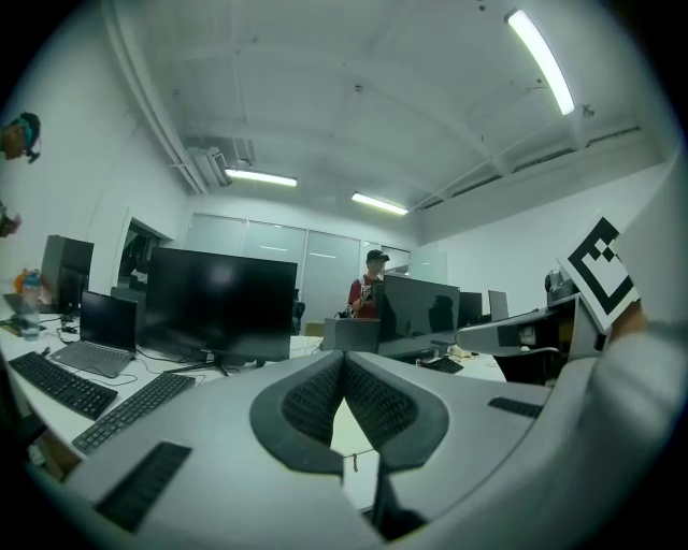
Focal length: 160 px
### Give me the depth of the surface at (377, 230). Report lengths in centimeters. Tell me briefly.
405.9 centimetres from the camera.

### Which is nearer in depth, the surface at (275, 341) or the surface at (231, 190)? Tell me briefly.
I'd say the surface at (275, 341).

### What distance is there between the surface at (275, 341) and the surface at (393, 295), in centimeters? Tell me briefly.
Best guess: 51.7 centimetres.

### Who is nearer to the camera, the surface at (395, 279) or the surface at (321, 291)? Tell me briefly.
The surface at (395, 279) is closer to the camera.

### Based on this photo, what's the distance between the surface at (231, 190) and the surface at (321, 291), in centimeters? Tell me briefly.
Around 300.2 centimetres.

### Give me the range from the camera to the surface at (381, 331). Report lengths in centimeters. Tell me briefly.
The depth is 65.8 centimetres.

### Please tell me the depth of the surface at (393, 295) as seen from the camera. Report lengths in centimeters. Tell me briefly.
Somewhere near 70.2 centimetres.

